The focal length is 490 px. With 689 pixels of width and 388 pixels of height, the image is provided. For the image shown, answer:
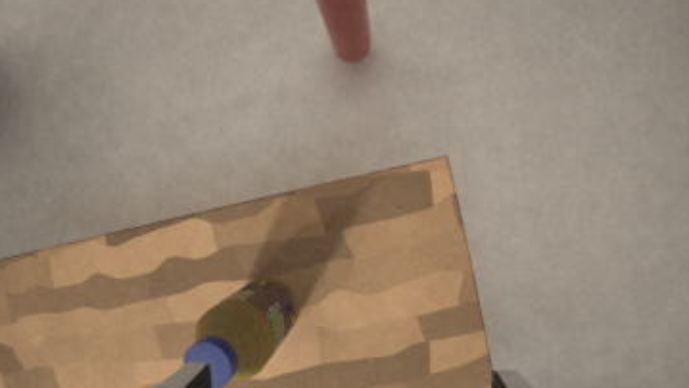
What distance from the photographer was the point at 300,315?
0.416 meters

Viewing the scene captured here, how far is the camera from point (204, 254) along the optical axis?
0.423 m

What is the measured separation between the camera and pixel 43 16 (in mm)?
1200

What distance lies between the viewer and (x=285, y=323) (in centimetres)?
35.9

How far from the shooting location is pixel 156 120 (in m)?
1.165

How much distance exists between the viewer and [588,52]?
1.073 m

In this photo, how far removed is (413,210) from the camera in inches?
16.06

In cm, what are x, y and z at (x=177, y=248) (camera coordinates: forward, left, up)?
(42.6, 15.1, -4.9)

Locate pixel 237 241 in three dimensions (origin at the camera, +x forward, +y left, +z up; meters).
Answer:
(0.421, 0.094, -0.041)

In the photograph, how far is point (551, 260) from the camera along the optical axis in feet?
3.558

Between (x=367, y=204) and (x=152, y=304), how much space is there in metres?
0.220
